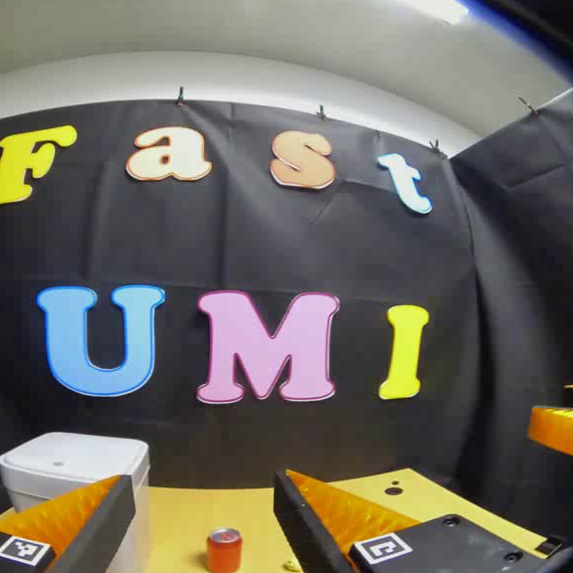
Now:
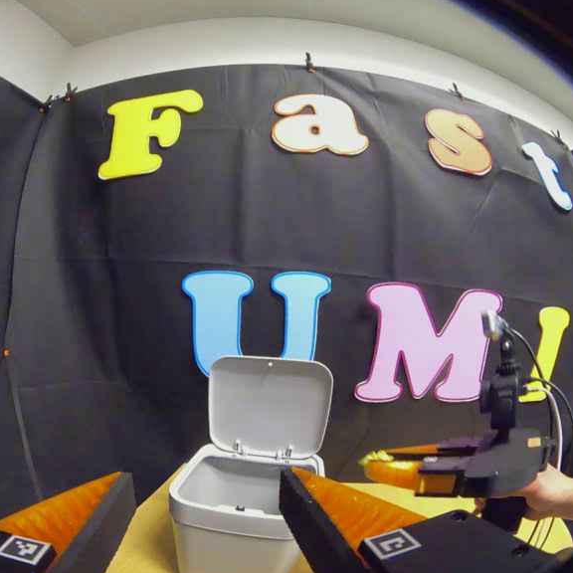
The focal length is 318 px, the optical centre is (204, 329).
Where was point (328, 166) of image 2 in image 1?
[171, 191]
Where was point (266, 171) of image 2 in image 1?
[116, 198]
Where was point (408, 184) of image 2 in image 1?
[243, 203]
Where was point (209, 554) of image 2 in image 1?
hidden
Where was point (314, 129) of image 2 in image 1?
[164, 159]
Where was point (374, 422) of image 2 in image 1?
[222, 423]
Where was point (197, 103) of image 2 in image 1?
[71, 138]
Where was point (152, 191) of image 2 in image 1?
[22, 216]
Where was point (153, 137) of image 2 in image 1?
[29, 169]
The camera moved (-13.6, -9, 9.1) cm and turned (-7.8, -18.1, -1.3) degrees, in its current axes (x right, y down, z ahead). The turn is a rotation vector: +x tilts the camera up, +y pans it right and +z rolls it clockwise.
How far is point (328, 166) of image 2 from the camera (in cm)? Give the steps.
Match in image 1: (171, 191)
Lens distortion: too large to triangulate
Depth: about 62.5 cm
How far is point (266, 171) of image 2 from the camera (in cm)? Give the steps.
Match in image 1: (116, 198)
Lens distortion: too large to triangulate
Depth: about 67.5 cm
